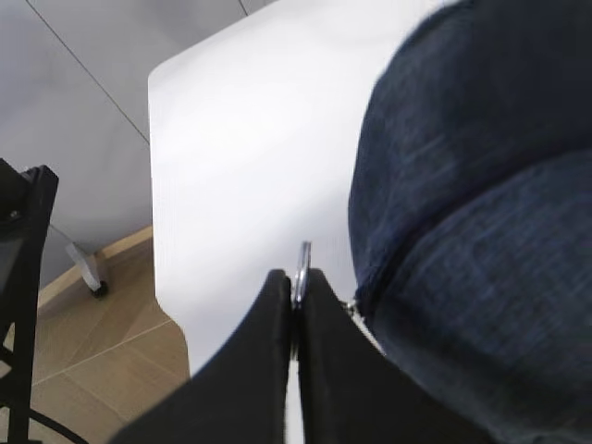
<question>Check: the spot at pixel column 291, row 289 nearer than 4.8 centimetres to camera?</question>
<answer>No</answer>
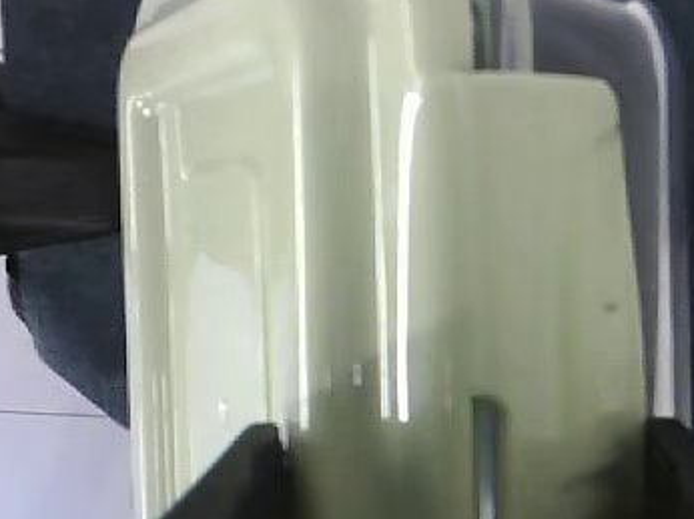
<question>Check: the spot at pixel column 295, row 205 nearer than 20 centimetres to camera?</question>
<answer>Yes</answer>
